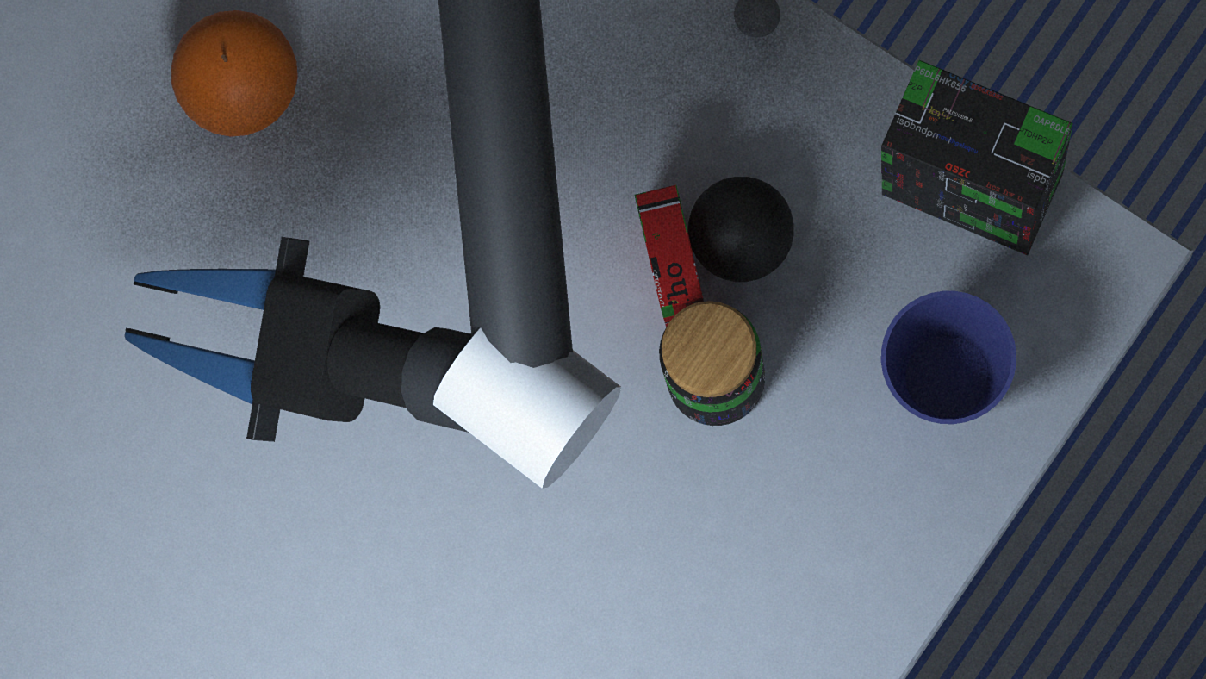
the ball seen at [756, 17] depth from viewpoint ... 9.2ft.
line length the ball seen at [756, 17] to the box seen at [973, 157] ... 0.7ft.
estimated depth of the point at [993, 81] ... 12.1ft.
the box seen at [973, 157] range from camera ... 8.7ft.
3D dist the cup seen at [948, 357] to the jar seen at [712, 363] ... 0.6ft.
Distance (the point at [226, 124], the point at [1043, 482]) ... 3.5ft.
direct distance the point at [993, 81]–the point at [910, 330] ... 3.2ft.
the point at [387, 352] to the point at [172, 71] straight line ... 1.2ft.
